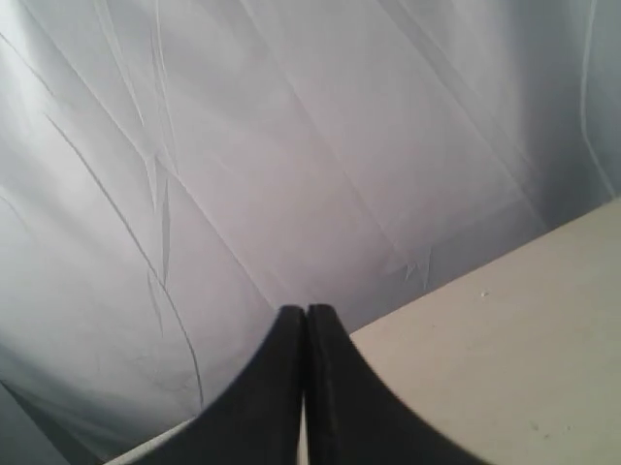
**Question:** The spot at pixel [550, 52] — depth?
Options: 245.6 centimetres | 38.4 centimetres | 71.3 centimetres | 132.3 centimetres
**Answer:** 71.3 centimetres

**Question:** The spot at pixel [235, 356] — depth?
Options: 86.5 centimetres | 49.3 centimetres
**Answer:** 86.5 centimetres

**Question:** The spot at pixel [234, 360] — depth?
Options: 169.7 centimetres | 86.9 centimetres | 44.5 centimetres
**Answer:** 86.9 centimetres

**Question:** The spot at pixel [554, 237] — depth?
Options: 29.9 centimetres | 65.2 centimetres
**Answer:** 65.2 centimetres

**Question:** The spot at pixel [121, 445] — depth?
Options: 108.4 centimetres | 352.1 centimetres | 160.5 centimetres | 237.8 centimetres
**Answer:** 108.4 centimetres

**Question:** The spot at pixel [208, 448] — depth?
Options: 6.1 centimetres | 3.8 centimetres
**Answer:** 6.1 centimetres

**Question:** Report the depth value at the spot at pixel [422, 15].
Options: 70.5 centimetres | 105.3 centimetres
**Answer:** 70.5 centimetres

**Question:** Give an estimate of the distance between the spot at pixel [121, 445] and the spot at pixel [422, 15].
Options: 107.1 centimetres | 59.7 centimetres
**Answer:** 107.1 centimetres

